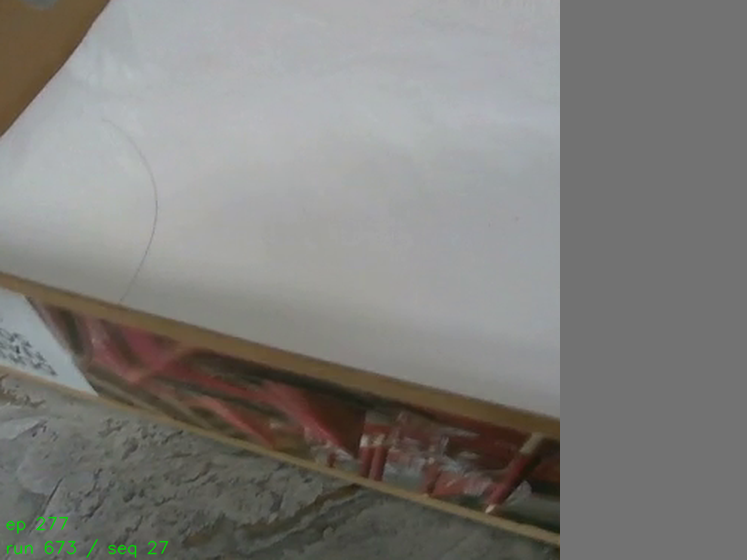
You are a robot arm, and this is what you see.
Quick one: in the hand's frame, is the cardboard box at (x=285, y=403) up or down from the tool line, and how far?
Up 12 millimetres.
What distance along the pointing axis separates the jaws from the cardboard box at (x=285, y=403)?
About 21 millimetres.
